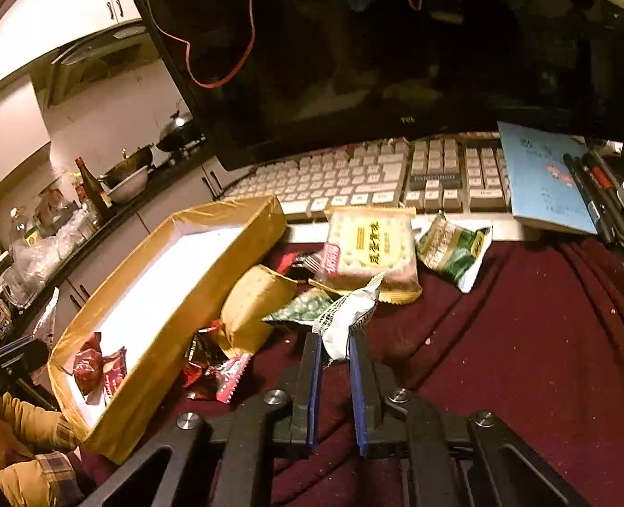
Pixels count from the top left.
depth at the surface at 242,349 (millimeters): 194
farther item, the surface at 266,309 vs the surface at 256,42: surface at 256,42
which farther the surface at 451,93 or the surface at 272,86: surface at 272,86
